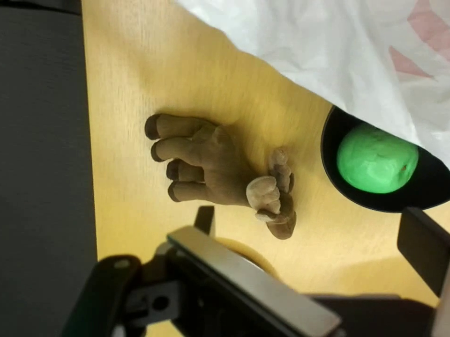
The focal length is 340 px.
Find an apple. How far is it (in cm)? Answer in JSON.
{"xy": [377, 158], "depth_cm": 33.3}
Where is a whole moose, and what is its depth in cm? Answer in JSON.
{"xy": [219, 163], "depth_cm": 40.8}
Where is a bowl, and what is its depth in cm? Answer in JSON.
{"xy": [434, 187], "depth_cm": 39.2}
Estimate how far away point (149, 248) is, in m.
0.58
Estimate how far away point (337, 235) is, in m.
0.50
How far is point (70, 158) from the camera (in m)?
1.78
